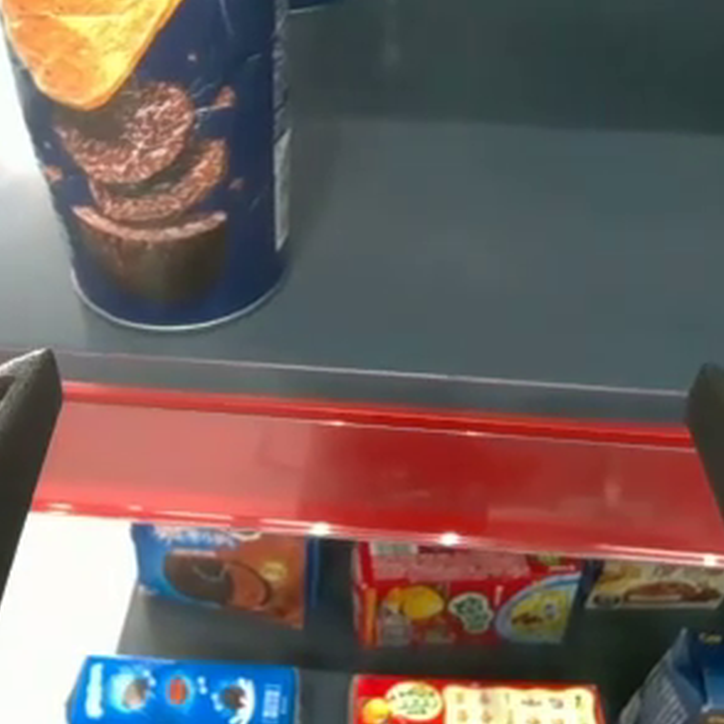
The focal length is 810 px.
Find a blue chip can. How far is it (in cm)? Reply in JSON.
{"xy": [149, 137], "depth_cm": 18.3}
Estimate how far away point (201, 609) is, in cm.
60.1
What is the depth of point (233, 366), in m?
0.214
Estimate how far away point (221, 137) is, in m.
0.187
